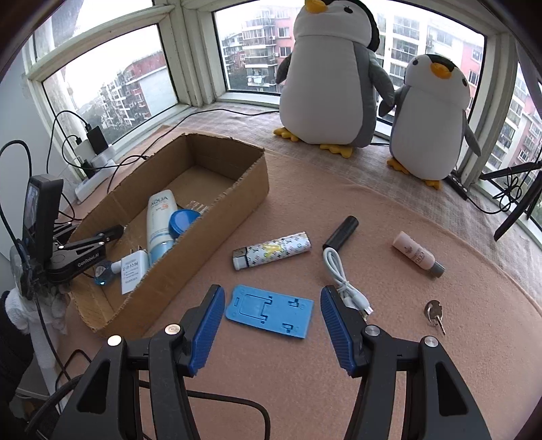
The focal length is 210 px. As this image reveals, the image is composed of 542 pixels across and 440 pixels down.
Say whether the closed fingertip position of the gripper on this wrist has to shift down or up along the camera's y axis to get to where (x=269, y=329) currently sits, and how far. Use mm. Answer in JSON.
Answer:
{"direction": "down", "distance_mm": 47}

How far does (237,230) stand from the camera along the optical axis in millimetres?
244

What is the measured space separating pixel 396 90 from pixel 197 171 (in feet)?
1.15

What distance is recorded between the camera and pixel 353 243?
0.725ft

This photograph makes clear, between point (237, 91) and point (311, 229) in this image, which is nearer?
point (311, 229)

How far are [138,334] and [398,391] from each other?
259 millimetres

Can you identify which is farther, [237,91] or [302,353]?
[237,91]

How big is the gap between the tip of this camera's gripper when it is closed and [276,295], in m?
0.06

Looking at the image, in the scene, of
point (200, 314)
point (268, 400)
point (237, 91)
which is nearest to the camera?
point (200, 314)

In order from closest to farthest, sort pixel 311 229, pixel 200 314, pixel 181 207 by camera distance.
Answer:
pixel 200 314 → pixel 311 229 → pixel 181 207

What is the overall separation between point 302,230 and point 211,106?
20.41 inches

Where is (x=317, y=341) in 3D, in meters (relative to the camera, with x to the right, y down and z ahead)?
(0.040, 0.094, 0.167)

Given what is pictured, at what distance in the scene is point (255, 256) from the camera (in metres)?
0.21

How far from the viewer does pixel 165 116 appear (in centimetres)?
48.6

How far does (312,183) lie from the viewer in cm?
27.9

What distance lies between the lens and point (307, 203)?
26.0cm

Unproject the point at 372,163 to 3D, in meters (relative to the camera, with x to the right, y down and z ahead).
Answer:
(0.167, -0.119, 0.305)

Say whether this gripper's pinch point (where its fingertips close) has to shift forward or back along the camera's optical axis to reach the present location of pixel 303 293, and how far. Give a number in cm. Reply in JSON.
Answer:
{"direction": "forward", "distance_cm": 6.5}

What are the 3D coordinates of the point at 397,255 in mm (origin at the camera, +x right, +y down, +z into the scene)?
(143, 23, 206)

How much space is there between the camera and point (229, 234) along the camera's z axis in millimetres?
231

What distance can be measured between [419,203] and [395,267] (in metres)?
0.13

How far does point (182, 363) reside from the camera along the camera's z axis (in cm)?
6.0

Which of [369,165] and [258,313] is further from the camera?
[369,165]

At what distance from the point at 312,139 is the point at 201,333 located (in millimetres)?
337

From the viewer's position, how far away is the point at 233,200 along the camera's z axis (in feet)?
0.67

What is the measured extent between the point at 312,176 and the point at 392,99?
0.18m

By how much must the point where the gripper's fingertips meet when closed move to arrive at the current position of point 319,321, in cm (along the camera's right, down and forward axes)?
(4.3, 4.3, 4.8)
